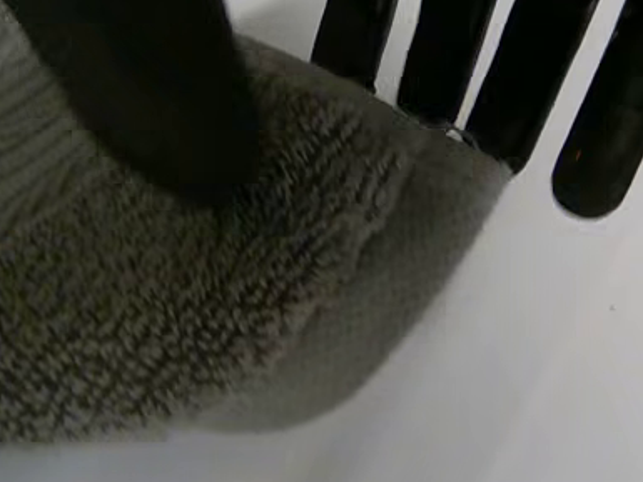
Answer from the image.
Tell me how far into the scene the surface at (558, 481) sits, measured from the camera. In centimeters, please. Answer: approx. 21.7 cm
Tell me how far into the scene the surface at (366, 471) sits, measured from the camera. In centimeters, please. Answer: approx. 18.4 cm
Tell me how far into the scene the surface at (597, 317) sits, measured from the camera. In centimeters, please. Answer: approx. 24.0 cm
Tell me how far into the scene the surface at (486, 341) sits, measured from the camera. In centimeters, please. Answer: approx. 21.3 cm
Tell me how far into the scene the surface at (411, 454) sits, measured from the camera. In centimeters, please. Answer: approx. 19.2 cm
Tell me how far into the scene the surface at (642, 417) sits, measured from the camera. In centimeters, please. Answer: approx. 24.2 cm
